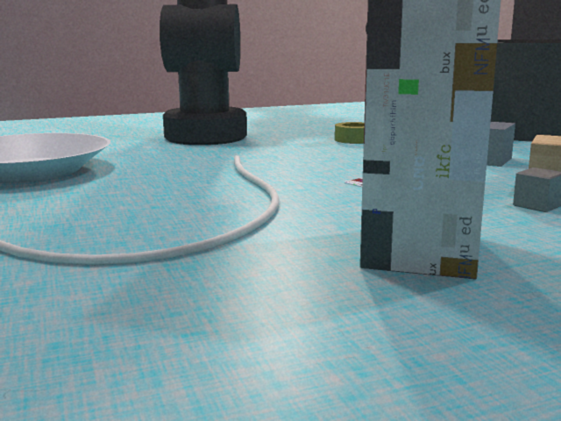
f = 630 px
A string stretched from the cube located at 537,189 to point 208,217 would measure 9.8 in.
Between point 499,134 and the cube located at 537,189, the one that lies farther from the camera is point 499,134.
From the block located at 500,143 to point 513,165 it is 1.1 in.
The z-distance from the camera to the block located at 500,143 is 24.5 in.
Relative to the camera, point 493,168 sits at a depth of 24.4 in.
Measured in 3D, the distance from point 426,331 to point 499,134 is 15.2 in.
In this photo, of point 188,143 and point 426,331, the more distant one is point 188,143.
